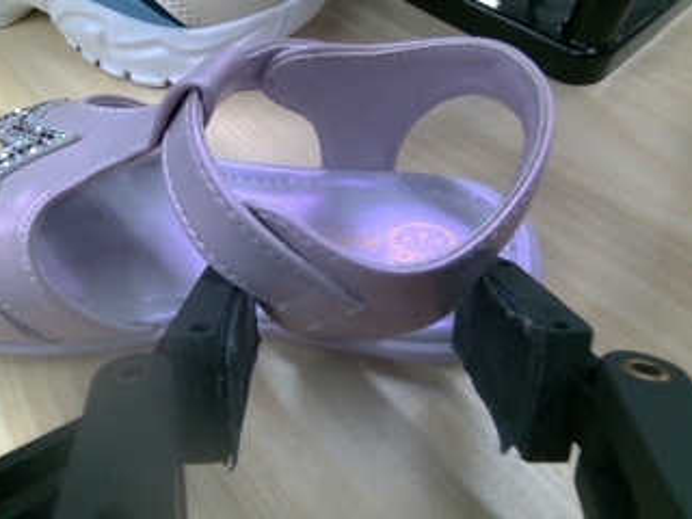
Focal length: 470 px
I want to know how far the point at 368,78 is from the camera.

9.4 cm

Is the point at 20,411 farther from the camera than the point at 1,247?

yes

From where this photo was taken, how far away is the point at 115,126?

8.7 cm

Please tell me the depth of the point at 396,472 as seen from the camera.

11.2 cm

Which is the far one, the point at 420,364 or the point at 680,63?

the point at 680,63

